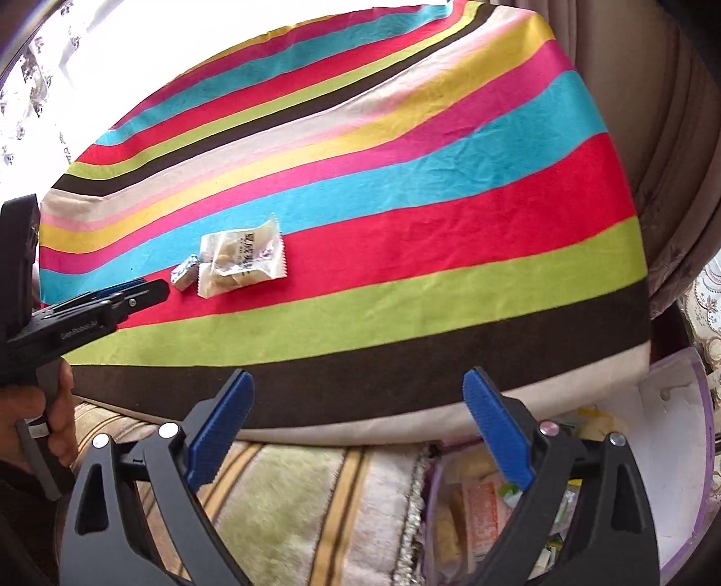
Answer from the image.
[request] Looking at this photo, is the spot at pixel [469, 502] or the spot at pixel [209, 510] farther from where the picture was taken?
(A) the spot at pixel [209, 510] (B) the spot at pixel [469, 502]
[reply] B
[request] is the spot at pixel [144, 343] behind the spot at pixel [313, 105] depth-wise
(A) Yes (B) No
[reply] B
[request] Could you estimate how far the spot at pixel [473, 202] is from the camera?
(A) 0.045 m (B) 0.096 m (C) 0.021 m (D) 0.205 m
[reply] D
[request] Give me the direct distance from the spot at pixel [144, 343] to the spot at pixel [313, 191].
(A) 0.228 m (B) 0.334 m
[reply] A
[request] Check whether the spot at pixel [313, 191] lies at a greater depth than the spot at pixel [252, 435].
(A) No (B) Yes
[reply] B
